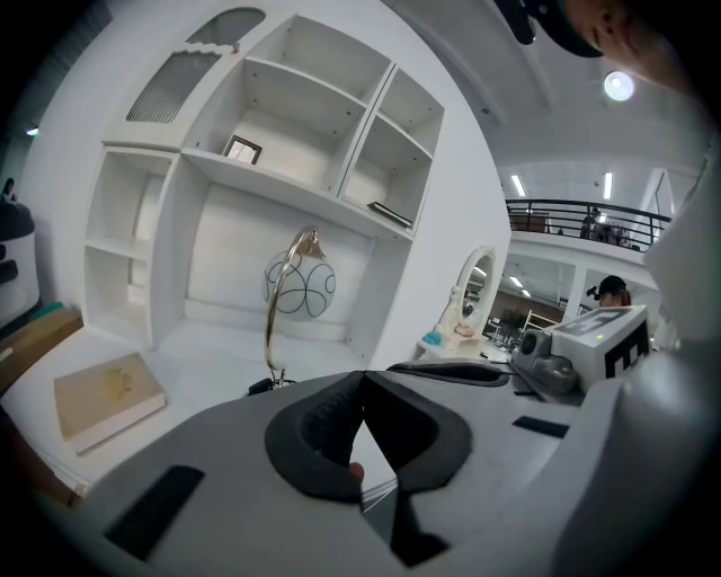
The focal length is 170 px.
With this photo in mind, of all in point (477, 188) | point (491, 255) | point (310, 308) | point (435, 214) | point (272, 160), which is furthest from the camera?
point (491, 255)

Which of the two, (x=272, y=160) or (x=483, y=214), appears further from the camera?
(x=483, y=214)

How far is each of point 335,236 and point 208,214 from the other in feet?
1.58

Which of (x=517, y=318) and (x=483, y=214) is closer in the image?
(x=483, y=214)

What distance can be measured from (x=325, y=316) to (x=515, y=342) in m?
6.28

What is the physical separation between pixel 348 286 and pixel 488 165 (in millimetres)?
1607

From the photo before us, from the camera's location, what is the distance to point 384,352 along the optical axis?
0.99 m

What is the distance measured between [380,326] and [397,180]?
62.3 cm

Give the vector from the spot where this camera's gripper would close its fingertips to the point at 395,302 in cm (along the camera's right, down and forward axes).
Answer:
(11.4, -0.3, 48.4)

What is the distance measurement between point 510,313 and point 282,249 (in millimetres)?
6460

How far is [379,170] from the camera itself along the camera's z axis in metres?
0.68

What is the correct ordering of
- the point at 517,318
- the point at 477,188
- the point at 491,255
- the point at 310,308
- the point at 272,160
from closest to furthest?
the point at 310,308, the point at 272,160, the point at 477,188, the point at 491,255, the point at 517,318

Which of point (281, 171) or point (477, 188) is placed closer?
point (281, 171)

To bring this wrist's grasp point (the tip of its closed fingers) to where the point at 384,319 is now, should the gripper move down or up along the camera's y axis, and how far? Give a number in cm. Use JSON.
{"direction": "down", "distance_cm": 6.0}

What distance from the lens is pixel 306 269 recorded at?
26.5 centimetres

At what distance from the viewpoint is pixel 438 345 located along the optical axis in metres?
1.12

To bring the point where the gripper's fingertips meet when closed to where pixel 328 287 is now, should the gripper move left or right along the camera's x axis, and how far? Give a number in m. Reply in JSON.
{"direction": "left", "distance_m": 0.066}

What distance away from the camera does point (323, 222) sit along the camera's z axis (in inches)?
25.45

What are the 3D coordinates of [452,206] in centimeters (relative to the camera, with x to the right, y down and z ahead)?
(57.3, -51.7, 94.2)

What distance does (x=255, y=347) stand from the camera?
506 millimetres

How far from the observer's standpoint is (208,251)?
1.559ft

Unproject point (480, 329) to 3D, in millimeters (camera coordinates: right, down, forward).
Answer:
(1313, 458, 1633)

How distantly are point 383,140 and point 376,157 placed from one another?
11.4 centimetres

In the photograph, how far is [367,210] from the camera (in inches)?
17.95

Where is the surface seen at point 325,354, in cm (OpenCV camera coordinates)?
(-14.5, 26.3, 64.2)

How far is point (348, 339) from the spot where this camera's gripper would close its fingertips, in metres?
0.71

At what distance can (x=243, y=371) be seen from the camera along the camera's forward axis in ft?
1.27
